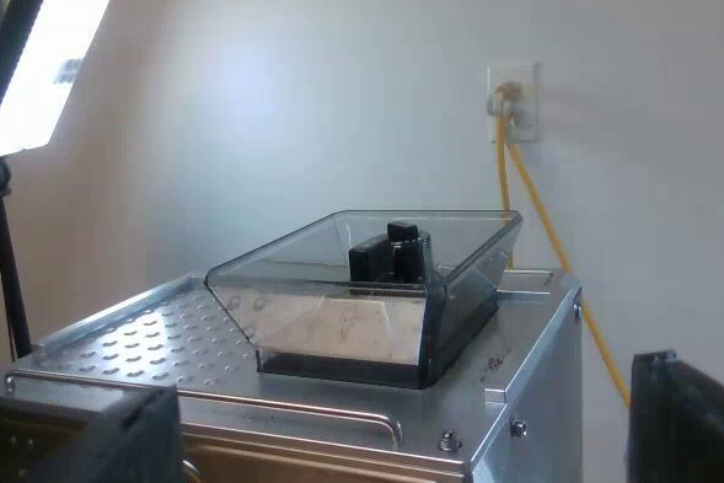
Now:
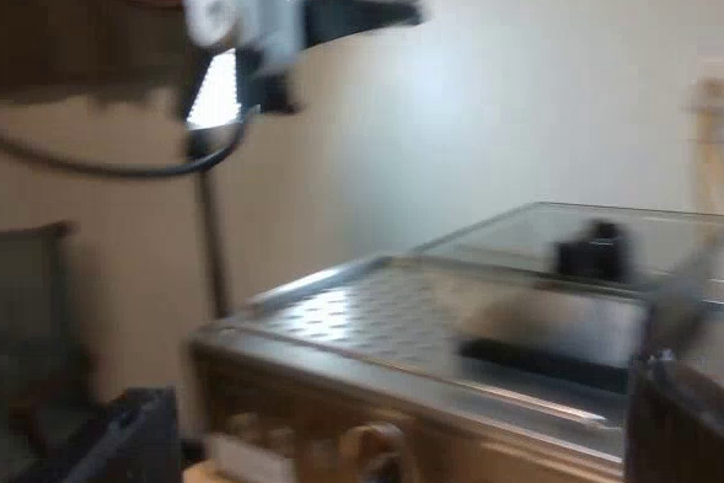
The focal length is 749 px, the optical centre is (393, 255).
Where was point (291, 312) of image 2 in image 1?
[85, 350]
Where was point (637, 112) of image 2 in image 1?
[439, 119]
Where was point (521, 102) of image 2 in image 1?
[330, 114]
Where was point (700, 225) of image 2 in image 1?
[485, 221]
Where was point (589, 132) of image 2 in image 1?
[397, 140]
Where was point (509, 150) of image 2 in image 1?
[323, 162]
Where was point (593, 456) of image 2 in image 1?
[391, 456]
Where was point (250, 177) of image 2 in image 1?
[49, 207]
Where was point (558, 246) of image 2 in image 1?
[357, 252]
